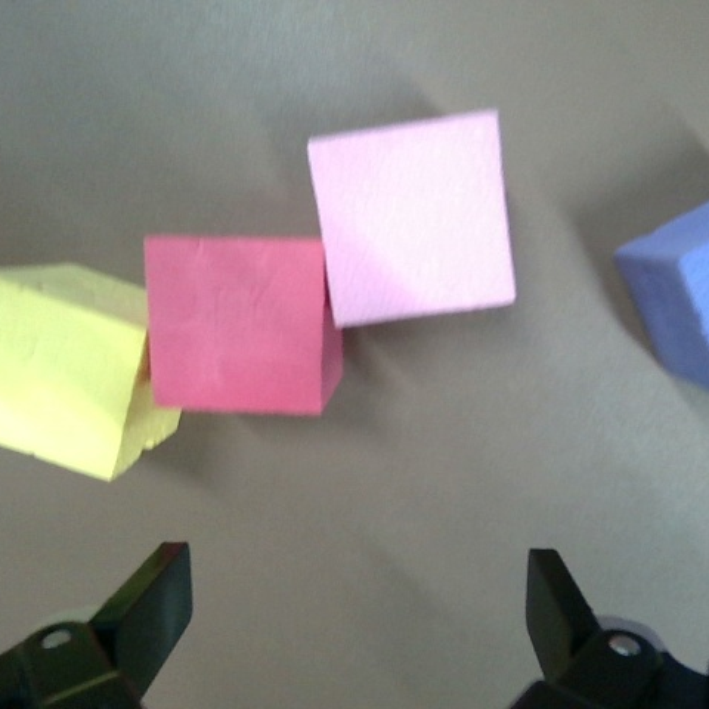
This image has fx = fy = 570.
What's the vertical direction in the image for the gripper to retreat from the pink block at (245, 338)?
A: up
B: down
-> B: down
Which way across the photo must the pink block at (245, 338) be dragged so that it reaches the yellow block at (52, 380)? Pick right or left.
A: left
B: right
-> A: left
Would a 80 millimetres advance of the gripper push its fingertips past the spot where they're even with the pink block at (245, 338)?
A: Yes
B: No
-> A: Yes
